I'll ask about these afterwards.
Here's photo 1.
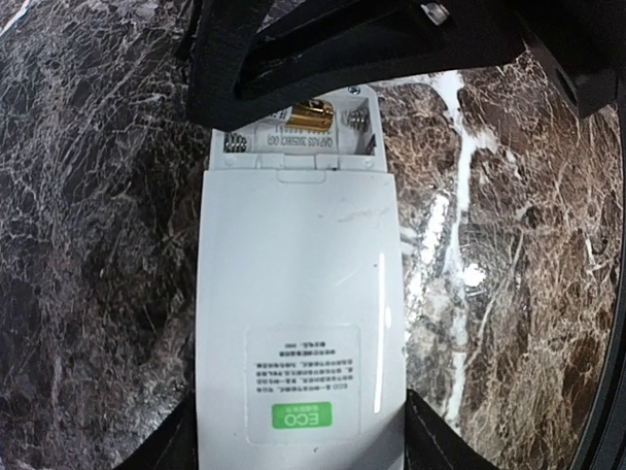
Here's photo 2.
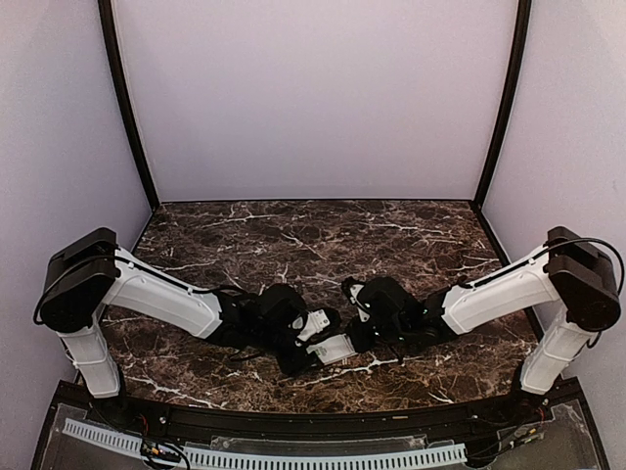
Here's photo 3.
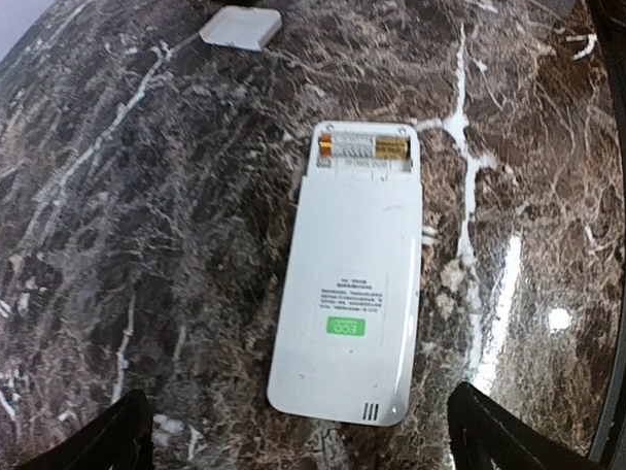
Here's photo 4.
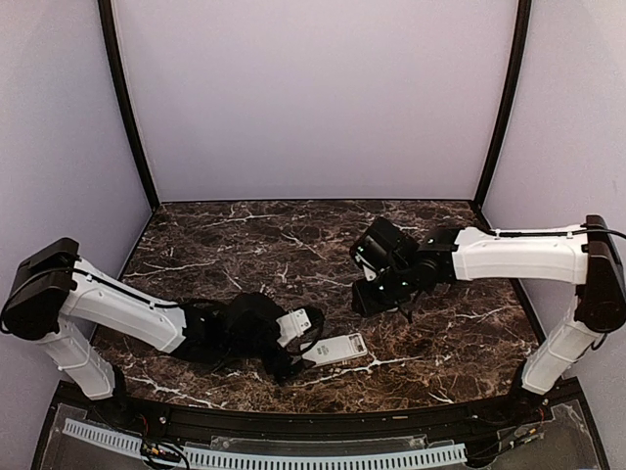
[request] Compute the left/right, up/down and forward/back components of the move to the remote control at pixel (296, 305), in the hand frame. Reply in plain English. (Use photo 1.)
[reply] It needs 0.1 cm to the left, 3.3 cm up and 0.9 cm forward.
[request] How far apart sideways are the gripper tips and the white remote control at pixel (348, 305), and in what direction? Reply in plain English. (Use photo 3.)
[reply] 1.9 cm to the right.
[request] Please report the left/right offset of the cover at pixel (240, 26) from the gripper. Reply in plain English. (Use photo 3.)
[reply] Looks like 4.3 cm to the left.
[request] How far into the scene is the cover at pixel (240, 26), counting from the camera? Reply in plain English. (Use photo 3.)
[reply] Roughly 23.2 cm.
